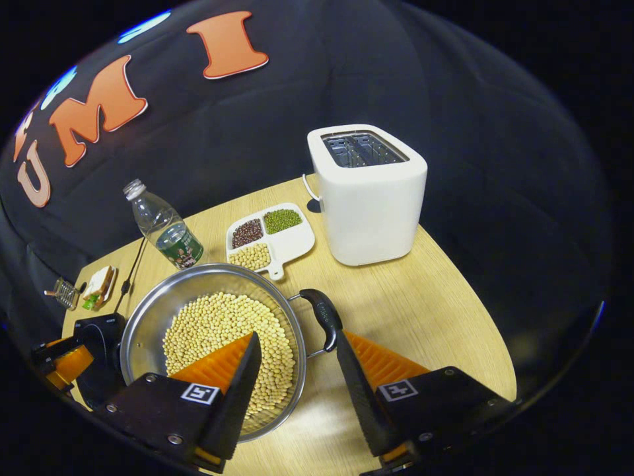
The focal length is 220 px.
1. What depth does the camera see the surface at <144, 198> at, in cm? Digits only.
20.4
2. Who's farther from the camera here, the surface at <287, 202> or the surface at <321, 170>?
surface at <287, 202>
3. Estimate the camera's range to the surface at <172, 160>. In cm, please. Digits only.
41.6
4. Give an estimate of the distance between the surface at <144, 198> and the surface at <176, 326>. In cm, please. Digits only.
22.6
5. Estimate how far from the lens the surface at <343, 127> is. In cm, please. Digits only.
32.9
6. hey which is further back, the surface at <271, 355> or the surface at <176, 326>
surface at <176, 326>
7. Estimate, in the real 3D scene, the distance from the surface at <343, 127> to the surface at <321, 170>. In cm, please. Digits only.
18.9
